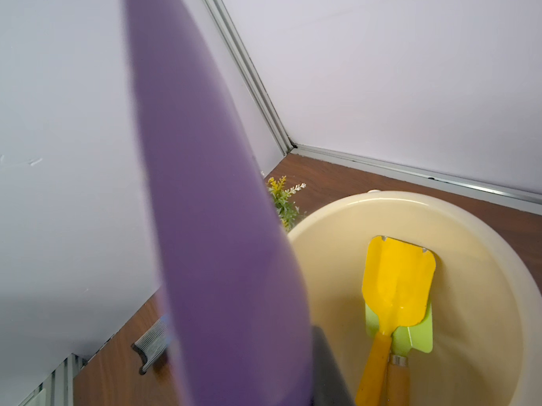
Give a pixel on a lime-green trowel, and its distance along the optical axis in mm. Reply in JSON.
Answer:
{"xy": [418, 337], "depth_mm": 284}

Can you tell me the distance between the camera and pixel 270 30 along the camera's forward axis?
0.523 meters

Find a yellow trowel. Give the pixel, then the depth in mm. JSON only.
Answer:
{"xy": [398, 281], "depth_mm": 291}

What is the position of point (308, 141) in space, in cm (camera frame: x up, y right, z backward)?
(15.4, 10.2, -70.2)

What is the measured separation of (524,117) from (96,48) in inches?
26.25

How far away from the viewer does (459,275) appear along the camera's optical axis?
0.233 m

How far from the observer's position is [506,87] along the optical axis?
1.027 ft

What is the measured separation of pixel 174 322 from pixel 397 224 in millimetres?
250

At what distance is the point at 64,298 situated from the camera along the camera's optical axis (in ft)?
1.869

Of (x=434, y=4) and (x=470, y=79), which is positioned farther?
(x=470, y=79)

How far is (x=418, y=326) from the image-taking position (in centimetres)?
28.4

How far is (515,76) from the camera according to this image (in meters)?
0.300

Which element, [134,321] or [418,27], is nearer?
[418,27]

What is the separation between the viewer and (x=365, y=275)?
0.315m

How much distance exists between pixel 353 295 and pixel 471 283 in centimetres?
14.3

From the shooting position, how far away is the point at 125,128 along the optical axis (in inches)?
21.09

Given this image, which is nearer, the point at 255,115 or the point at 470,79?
the point at 470,79

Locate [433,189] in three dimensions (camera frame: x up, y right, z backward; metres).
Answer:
(0.024, 0.296, -0.476)

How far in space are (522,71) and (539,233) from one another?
20.3 cm
